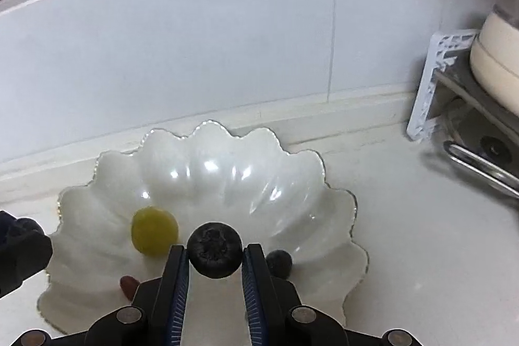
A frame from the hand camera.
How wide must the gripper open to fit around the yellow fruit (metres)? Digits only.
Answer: 0.044
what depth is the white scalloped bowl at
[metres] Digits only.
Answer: 0.329
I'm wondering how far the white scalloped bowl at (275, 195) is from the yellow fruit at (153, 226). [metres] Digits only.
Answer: 0.128
